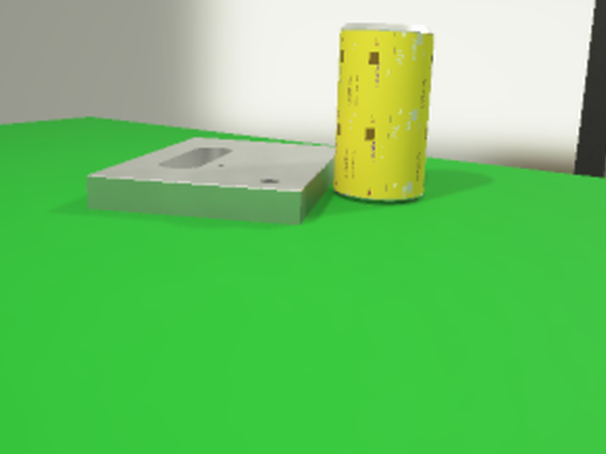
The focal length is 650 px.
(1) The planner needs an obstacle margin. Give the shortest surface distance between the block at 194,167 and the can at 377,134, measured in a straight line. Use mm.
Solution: 6 mm
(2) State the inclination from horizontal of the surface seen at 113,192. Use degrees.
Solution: 90 deg
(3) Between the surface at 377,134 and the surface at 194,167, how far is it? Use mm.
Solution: 163 mm
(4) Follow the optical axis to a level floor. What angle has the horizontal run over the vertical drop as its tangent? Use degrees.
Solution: 74 deg
